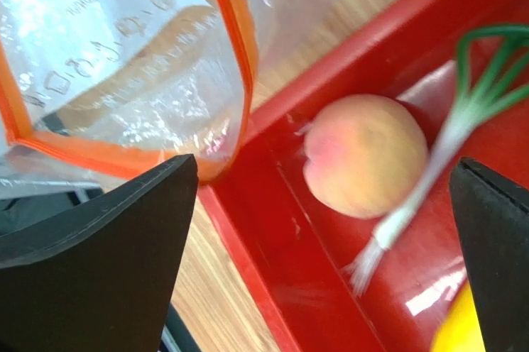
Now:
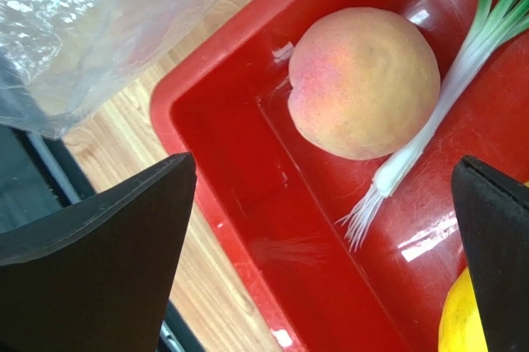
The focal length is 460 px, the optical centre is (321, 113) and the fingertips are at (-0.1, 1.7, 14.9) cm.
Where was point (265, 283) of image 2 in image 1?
[283, 320]
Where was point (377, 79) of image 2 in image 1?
[375, 154]
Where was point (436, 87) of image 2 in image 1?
[423, 160]
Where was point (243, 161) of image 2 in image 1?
[265, 217]
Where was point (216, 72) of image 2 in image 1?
[247, 145]
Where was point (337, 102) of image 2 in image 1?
[343, 171]
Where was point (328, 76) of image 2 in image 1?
[336, 151]
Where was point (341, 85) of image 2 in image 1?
[346, 158]
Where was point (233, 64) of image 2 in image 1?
[262, 139]
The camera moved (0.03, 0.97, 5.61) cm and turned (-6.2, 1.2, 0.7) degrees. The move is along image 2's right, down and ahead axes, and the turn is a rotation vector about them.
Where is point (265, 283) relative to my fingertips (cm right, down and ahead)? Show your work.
Same point in image 1: (283, 320)
Lens distortion: small
Corrected for the turn = (283, 320) rotated by (6.2, -1.2, -0.7) degrees = (277, 264)
Shift in y = 264 - 283 = -19 px
Pixels from centre = 264 - 113 = 151 px
Depth = (focal length · move down - pixels from centre · move ahead) / shift = (460 · 0.97 - 151 · 5.61) / (-19) = (446.2 - 847.11) / (-19) = -400.91 / (-19) = 21.1 cm
Right of the camera = (x - centre x) · depth / focal length = (265 - 321) · 21.1 / 460 = -2.6 cm
Down from the camera = (y - centre y) · depth / focal length = (283 - 113) · 21.1 / 460 = 7.8 cm
From the fingertips = (right, down, depth) - fingertips = (-2.6, 7.8, 21.1) - (-0.1, 1.7, 14.9) = (-2.5, 6.1, 6.2) cm
Between the fingers? no
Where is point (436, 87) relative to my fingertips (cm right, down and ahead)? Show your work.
Same point in image 1: (423, 160)
Lens distortion: small
Corrected for the turn = (423, 160) rotated by (6.2, -1.2, -0.7) degrees = (413, 109)
Shift in x = 413 - 436 = -23 px
Pixels from centre = 413 - 321 = 92 px
Depth = (focal length · move right - pixels from centre · move ahead) / shift = (460 · 0.03 - 92 · 5.61) / (-23) = (13.8 - 516.12) / (-23) = -502.32 / (-23) = 21.8 cm
Right of the camera = (x - centre x) · depth / focal length = (436 - 321) · 21.8 / 460 = 5.5 cm
Down from the camera = (y - centre y) · depth / focal length = (87 - 113) · 21.8 / 460 = -1.2 cm
From the fingertips = (right, down, depth) - fingertips = (5.5, -1.2, 21.8) - (-0.1, 1.7, 14.9) = (5.6, -2.9, 6.9) cm
Between the fingers? no
